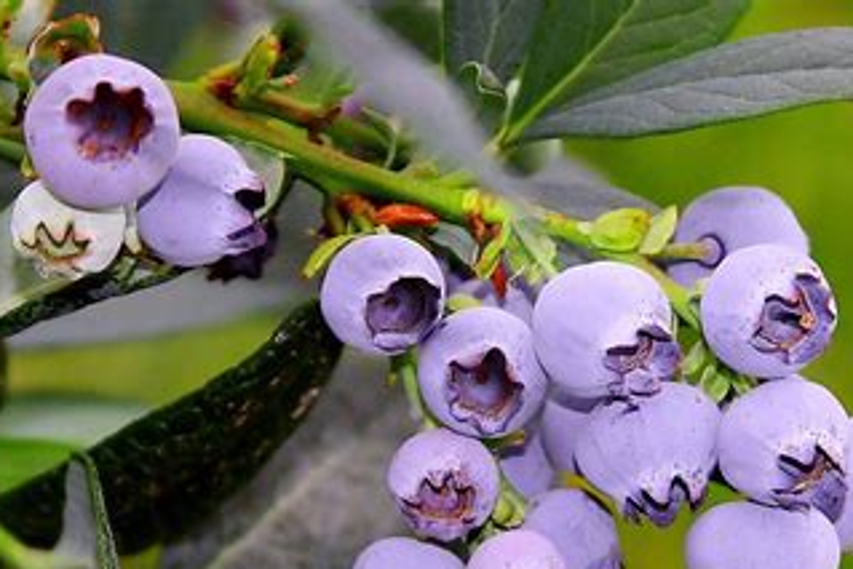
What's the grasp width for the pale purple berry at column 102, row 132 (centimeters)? 1.3
